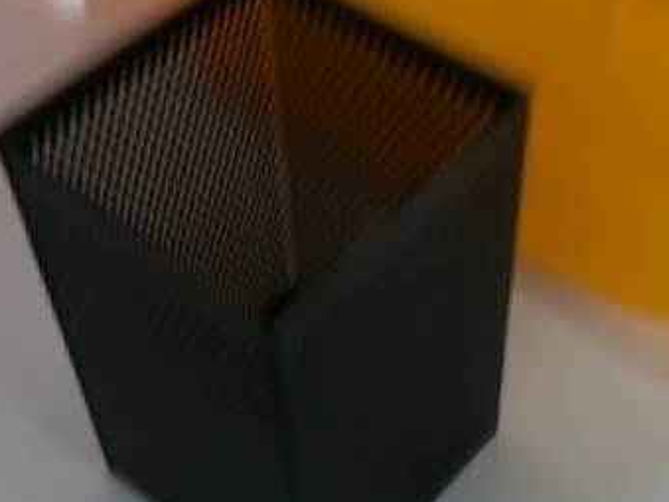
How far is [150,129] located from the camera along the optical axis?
251mm

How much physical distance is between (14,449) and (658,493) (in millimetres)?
160

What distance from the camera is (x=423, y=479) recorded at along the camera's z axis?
27.6 cm

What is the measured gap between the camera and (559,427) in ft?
0.99

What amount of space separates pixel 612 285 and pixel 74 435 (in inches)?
5.75

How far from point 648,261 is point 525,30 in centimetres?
6.7

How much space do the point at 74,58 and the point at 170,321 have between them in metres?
0.20

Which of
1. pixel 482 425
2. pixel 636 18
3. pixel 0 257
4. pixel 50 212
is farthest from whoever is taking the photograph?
pixel 0 257

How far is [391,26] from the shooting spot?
23.8 centimetres

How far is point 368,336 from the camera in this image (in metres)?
0.22

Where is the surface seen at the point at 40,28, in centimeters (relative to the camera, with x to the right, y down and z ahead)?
(-9.1, -6.9, 37.8)

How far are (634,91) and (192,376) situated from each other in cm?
11.7

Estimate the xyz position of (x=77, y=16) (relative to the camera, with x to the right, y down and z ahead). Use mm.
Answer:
(-82, -75, 389)

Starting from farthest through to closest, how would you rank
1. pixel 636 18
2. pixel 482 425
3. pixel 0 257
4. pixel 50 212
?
pixel 0 257, pixel 482 425, pixel 636 18, pixel 50 212

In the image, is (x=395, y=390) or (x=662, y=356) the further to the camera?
(x=662, y=356)

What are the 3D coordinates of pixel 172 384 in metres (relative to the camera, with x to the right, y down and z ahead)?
(-0.032, 0.026, 0.236)

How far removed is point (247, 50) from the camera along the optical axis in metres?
0.26

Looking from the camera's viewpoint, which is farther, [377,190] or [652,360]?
[652,360]

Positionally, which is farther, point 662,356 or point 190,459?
point 662,356

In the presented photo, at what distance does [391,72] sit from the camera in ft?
0.80

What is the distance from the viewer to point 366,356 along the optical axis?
220 millimetres

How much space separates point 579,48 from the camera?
10.65 inches

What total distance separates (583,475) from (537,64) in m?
0.10
